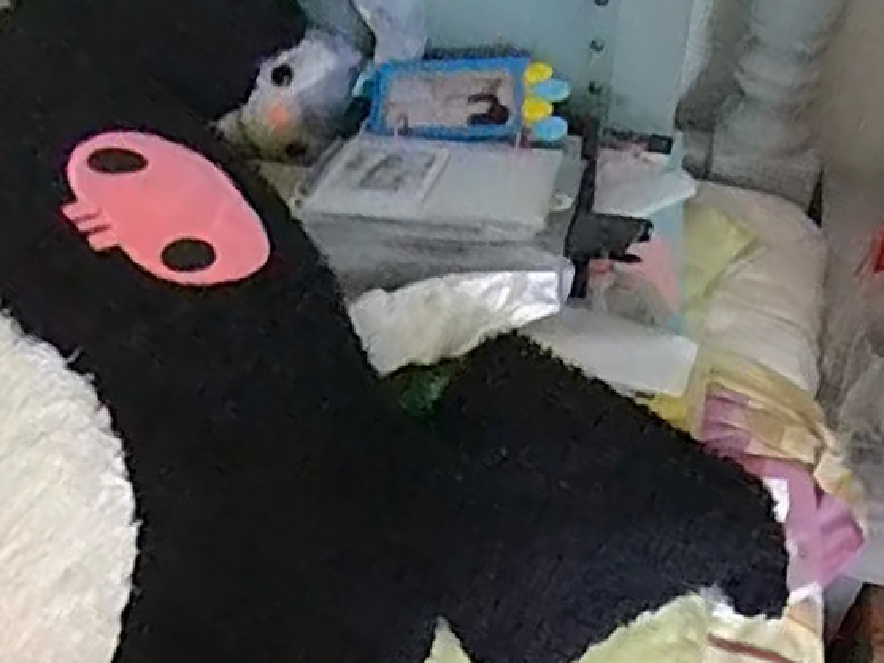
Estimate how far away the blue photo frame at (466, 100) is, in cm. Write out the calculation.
Opposite edges: (365, 92), (567, 98)
Actual size ≈ 13.7 cm
Size in the image = √((567 - 365)² + (98 - 92)²) = 202 px
Focal length ≈ 1050 px
Depth = focal length × actual size / size in the image = 1050 × 13.7 / 202 = 71.2 cm
